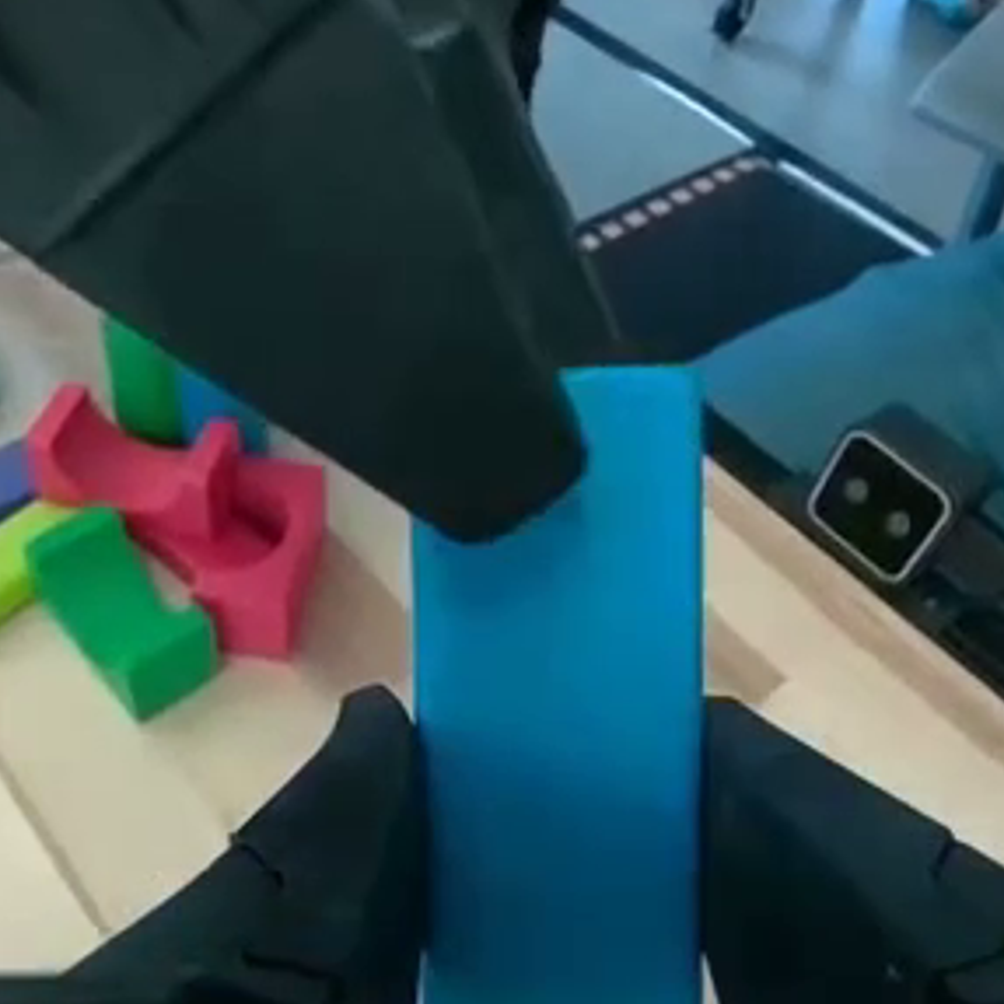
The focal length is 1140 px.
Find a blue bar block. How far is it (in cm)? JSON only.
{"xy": [554, 613], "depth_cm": 9.3}
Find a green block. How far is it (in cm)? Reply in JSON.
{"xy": [148, 641], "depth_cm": 33.1}
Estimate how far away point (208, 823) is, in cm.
32.5
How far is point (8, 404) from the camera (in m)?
0.422
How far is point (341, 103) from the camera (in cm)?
7.3
